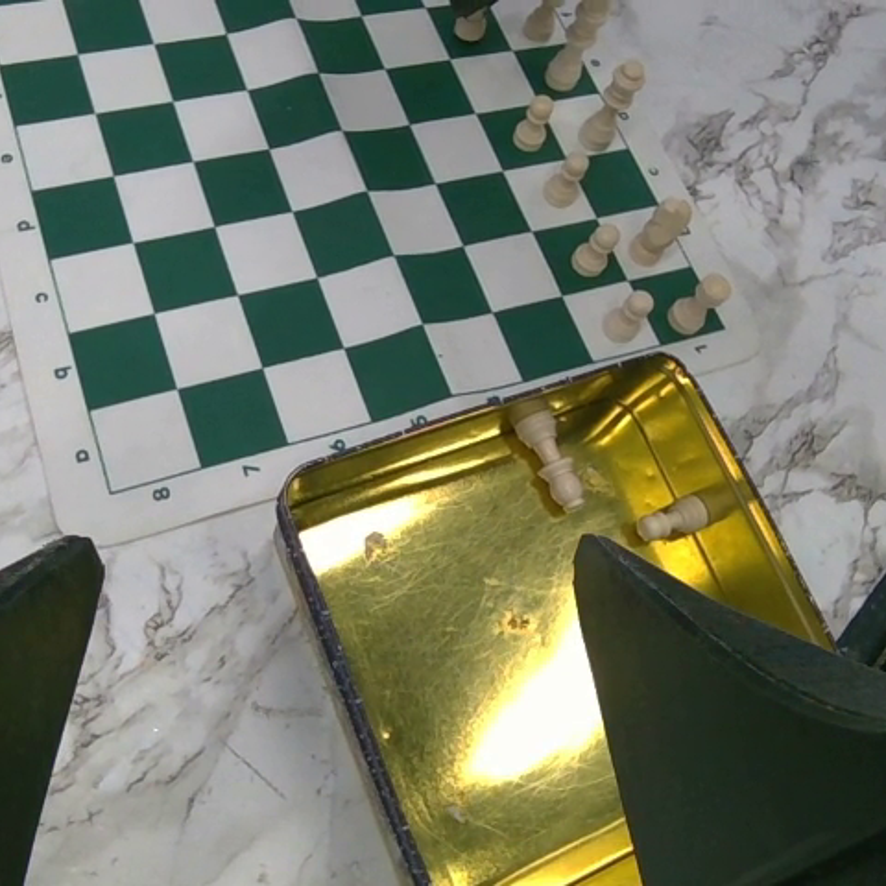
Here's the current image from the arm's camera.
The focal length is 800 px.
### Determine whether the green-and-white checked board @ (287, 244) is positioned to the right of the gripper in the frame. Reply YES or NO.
NO

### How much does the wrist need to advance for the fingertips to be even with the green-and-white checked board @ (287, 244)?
about 22.7cm

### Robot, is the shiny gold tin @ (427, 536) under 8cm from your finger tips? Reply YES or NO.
NO

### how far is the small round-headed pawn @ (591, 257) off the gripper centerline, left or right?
right by 11.3cm

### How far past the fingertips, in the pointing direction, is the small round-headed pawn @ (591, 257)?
about 23.3cm

